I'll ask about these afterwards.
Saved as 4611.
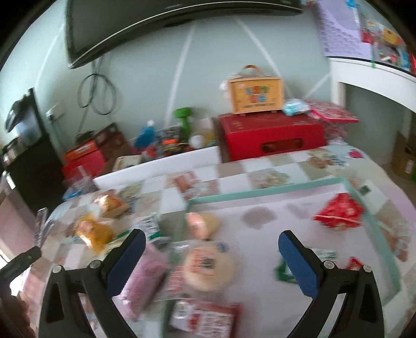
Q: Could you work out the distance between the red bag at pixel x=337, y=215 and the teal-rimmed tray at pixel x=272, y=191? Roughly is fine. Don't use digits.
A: Twelve centimetres.
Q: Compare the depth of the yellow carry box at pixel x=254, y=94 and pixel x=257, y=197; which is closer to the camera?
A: Pixel x=257, y=197.
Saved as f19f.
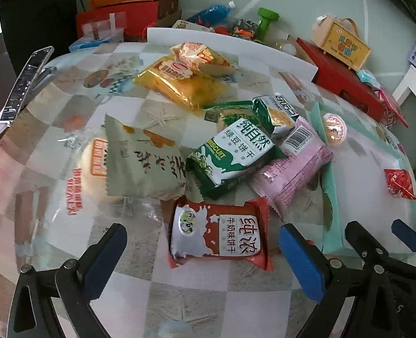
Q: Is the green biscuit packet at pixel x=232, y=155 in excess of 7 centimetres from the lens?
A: Yes.
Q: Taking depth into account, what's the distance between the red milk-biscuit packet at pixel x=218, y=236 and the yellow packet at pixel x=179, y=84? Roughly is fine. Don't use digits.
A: Sixteen centimetres.
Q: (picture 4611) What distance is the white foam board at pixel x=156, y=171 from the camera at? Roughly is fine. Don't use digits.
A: Forty-two centimetres.
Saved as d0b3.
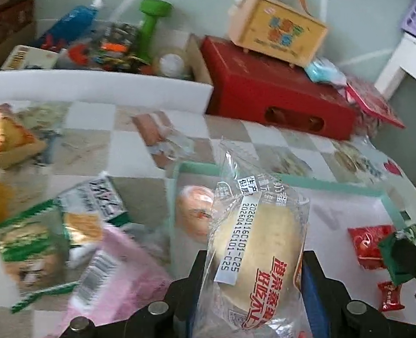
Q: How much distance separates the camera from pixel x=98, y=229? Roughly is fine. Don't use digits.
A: Nineteen centimetres.
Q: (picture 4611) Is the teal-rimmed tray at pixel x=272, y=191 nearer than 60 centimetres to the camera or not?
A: Yes.
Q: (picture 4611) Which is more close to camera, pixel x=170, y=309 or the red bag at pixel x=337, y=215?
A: Pixel x=170, y=309.
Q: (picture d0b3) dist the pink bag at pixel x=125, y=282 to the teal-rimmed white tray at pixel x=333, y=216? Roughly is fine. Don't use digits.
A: Twenty-six centimetres.
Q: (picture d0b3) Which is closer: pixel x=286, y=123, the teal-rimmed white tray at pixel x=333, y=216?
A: The teal-rimmed white tray at pixel x=333, y=216.
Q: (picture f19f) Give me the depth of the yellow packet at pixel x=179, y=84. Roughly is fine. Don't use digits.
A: Nineteen centimetres.
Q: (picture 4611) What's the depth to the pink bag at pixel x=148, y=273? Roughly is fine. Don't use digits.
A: Sixteen centimetres.
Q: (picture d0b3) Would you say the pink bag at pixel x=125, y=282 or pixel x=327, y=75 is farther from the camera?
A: Pixel x=327, y=75.
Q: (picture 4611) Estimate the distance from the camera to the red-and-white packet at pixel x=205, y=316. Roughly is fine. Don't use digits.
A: Twelve centimetres.
